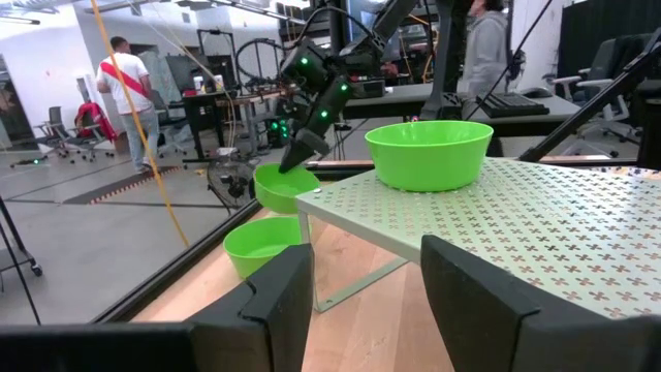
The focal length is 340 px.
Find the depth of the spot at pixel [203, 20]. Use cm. 477.2 cm
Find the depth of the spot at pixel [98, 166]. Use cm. 483.7 cm
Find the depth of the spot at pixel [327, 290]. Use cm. 39.2 cm
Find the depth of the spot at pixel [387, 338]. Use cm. 31.3 cm
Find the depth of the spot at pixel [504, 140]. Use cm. 100.7 cm
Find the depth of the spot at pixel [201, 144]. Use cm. 439.9 cm
